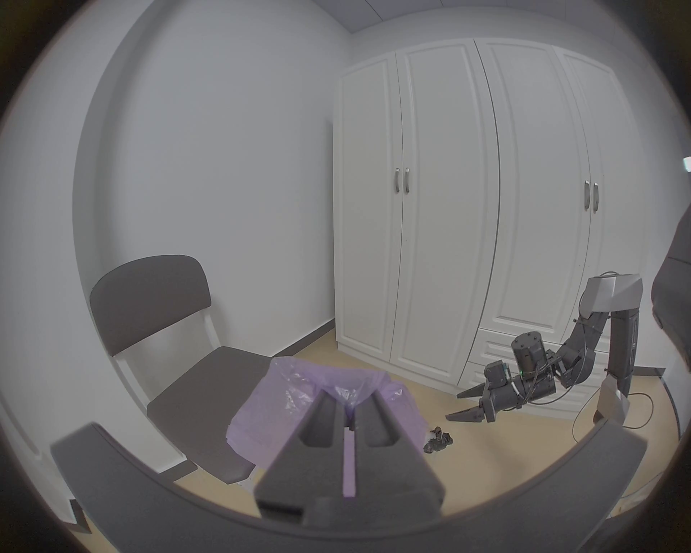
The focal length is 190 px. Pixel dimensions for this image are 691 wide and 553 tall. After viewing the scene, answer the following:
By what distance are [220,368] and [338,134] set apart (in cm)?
119.3

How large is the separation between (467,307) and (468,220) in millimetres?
365

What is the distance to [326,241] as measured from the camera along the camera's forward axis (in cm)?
131.4

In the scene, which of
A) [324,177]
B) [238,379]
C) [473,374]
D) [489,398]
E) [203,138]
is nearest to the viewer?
[489,398]

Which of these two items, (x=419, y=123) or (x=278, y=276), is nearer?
(x=419, y=123)

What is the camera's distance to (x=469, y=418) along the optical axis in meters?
0.236

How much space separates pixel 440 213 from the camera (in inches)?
27.56

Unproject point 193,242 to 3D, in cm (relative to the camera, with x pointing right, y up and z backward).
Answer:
(-62.9, 14.7, -63.3)

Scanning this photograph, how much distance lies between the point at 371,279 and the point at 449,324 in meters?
0.445

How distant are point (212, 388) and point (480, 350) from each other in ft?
3.388

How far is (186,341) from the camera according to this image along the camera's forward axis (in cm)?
64.3

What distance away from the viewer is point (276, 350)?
1084mm

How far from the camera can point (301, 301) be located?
47.53 inches

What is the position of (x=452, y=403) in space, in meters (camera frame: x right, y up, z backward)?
(0.567, -0.664, -0.787)

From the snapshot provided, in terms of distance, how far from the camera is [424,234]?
0.762m

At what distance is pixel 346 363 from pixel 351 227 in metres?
0.789

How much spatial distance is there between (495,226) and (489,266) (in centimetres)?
15.9

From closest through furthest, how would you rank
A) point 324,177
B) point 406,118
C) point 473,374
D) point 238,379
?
point 238,379 < point 406,118 < point 473,374 < point 324,177

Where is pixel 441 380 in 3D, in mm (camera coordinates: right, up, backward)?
(514, -553, -858)

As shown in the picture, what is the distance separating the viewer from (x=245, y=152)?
72.6 cm

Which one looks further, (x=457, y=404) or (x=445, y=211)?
(x=457, y=404)

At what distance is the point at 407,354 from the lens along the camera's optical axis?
0.947 meters
